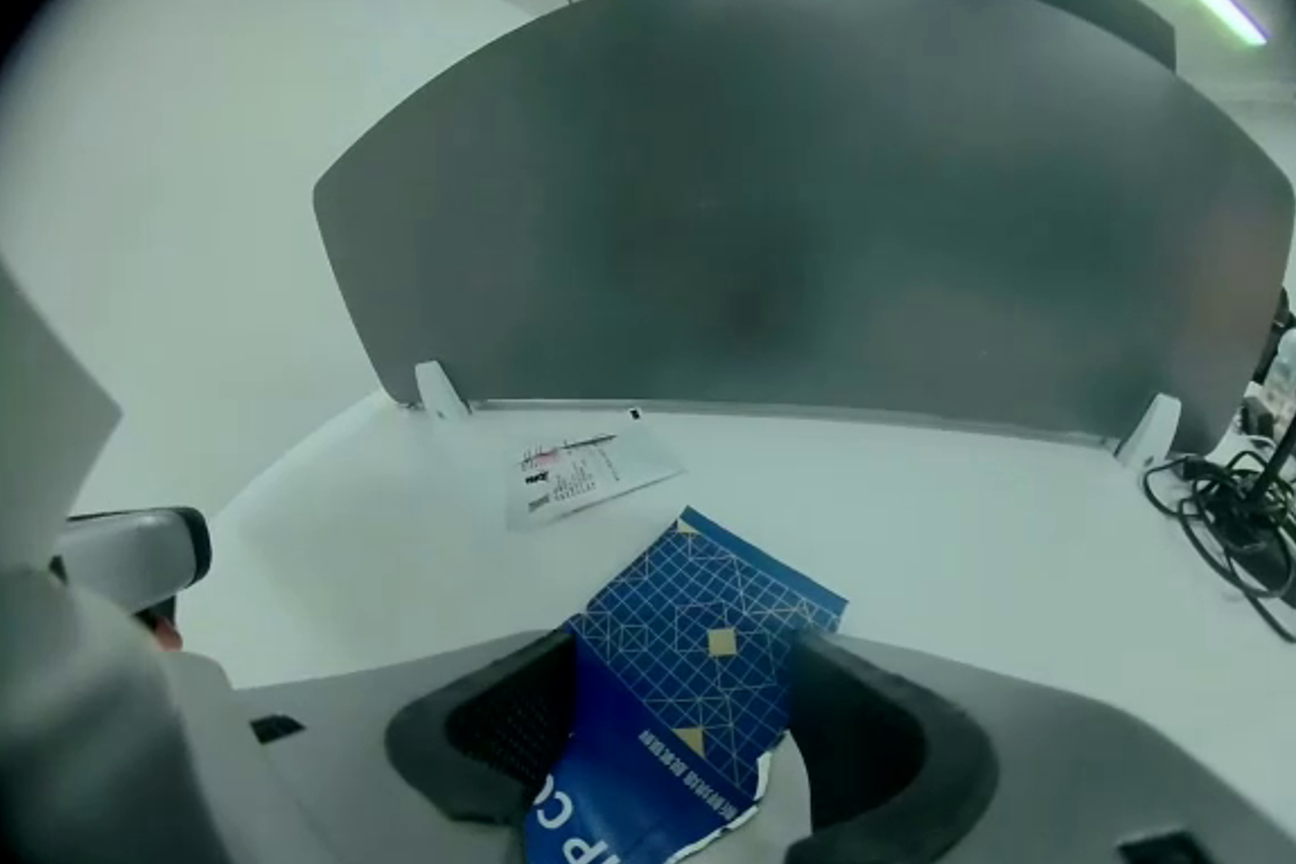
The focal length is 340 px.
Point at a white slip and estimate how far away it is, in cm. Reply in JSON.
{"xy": [572, 477], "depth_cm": 18.4}
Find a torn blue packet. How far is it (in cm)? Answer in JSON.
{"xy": [703, 626], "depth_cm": 10.5}
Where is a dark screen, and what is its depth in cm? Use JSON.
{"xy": [825, 188], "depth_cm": 12.4}
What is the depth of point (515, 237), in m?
0.169
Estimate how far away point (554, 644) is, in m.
0.081
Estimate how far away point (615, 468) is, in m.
0.187
